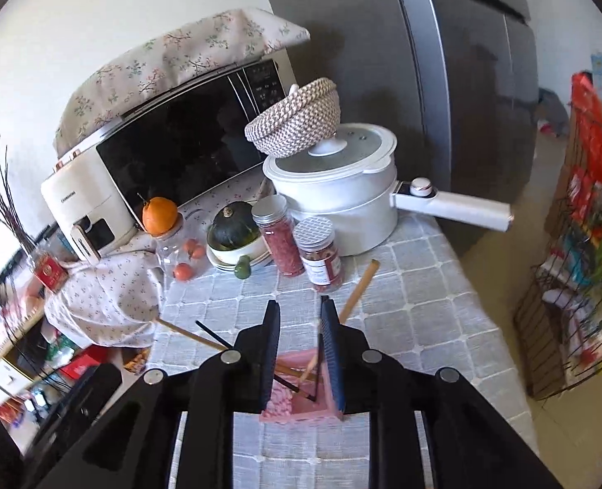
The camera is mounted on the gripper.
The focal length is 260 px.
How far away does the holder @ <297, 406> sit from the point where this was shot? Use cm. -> 25 cm.
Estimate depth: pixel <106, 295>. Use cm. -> 55 cm.
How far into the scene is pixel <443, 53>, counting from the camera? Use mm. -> 298 mm.
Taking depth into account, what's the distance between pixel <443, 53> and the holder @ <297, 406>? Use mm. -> 579 mm.
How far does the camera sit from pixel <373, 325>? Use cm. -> 36 cm.
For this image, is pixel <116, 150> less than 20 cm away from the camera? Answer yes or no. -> No.
